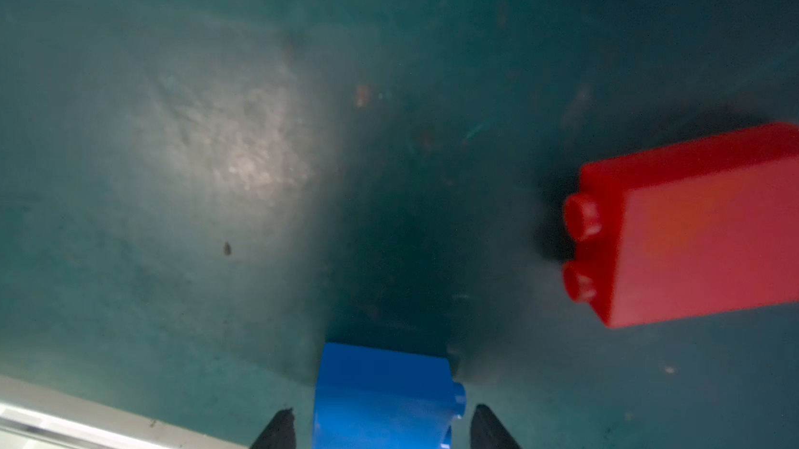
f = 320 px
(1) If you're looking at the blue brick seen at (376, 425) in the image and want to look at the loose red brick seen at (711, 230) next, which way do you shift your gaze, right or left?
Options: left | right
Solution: right
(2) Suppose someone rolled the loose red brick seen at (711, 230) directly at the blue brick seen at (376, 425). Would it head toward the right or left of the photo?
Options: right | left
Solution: left
